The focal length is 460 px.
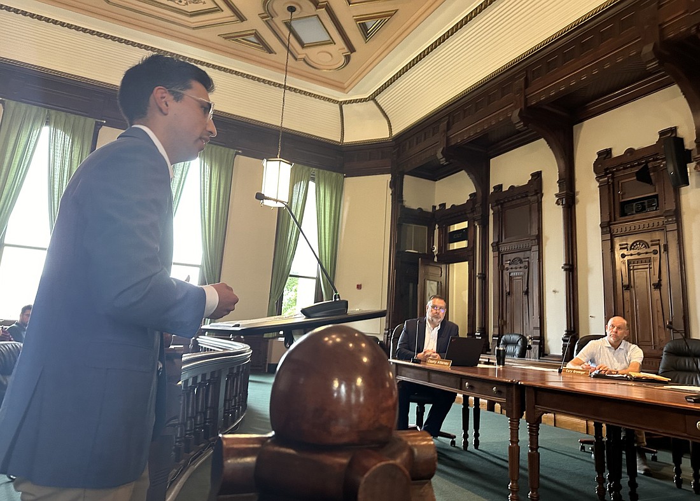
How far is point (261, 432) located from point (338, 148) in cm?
631

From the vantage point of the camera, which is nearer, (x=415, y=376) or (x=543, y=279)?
(x=415, y=376)

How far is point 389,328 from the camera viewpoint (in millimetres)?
7789

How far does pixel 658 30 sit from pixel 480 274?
3.89 metres

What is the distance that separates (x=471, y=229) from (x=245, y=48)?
4.58 meters

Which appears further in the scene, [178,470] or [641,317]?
[641,317]

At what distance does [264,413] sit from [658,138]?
5.22m

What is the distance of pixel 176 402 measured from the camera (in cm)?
120

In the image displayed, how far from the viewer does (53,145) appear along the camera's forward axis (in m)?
6.87

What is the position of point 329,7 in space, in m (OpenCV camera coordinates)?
(-0.26, -3.17, 5.97)

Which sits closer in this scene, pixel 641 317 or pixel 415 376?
pixel 415 376

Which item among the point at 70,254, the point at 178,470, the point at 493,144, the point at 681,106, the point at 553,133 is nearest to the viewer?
the point at 70,254

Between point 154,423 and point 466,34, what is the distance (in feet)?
20.6

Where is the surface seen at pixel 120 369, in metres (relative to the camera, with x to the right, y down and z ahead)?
(-0.38, 0.20, 0.76)

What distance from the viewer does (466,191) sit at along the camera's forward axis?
26.2 feet

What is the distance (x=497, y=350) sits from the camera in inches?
153

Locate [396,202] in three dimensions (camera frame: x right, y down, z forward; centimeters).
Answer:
(84, -87, 826)

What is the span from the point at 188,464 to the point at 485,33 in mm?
5781

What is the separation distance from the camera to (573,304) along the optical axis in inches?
226

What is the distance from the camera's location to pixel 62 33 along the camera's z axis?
6.72m

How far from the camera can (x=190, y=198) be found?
304 inches

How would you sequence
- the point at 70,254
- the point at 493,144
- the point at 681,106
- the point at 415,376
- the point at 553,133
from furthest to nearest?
the point at 493,144 > the point at 553,133 > the point at 681,106 > the point at 415,376 > the point at 70,254

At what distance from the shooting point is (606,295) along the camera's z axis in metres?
5.44
